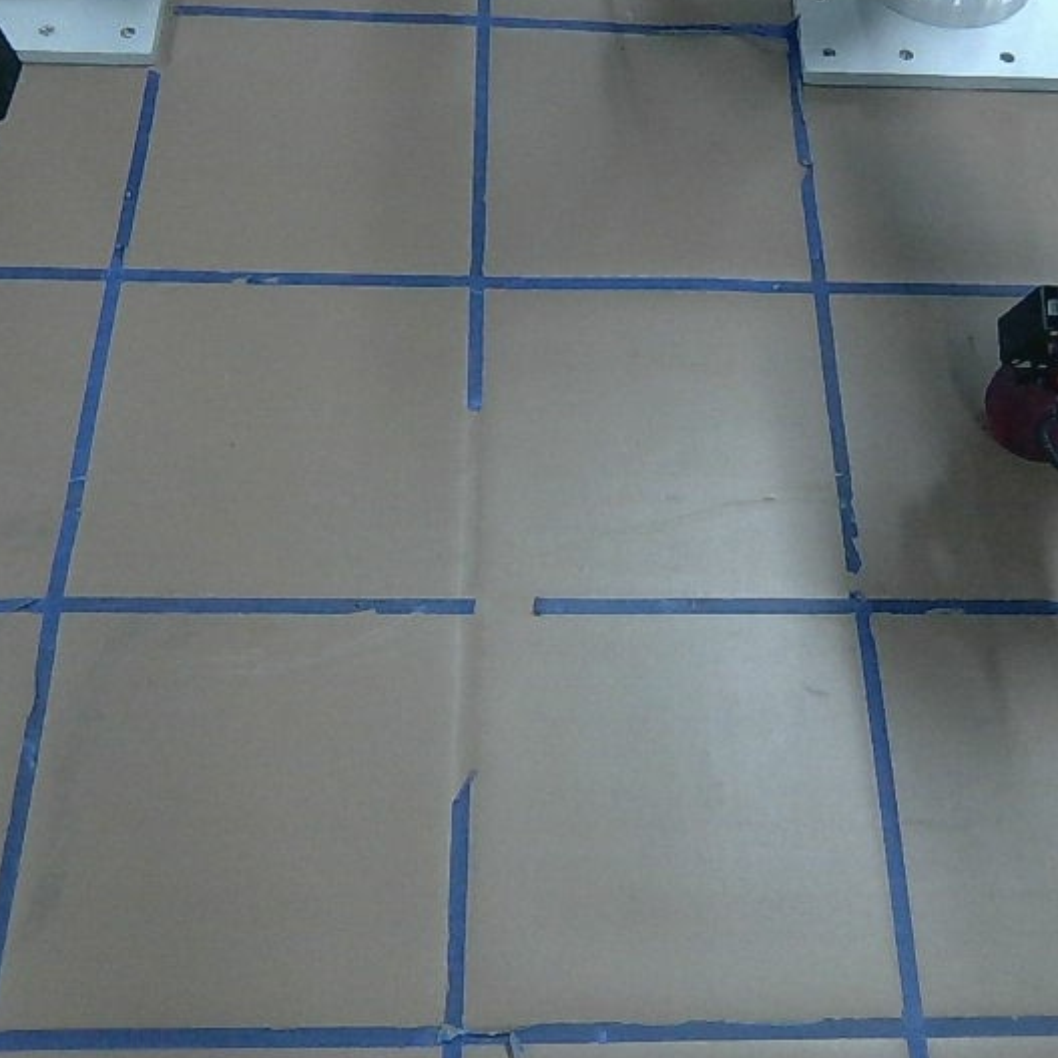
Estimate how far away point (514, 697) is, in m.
0.829
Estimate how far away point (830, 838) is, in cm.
79.5
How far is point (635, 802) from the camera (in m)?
0.799
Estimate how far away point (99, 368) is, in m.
0.926
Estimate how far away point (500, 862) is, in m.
0.777
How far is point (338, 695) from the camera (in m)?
0.822
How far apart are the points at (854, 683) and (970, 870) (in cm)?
12.1
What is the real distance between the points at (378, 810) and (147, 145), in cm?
52.0
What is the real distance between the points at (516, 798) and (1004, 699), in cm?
29.7
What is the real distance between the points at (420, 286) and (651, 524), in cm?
23.6
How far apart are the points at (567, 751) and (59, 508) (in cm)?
35.1
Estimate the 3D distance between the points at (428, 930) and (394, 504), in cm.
25.6
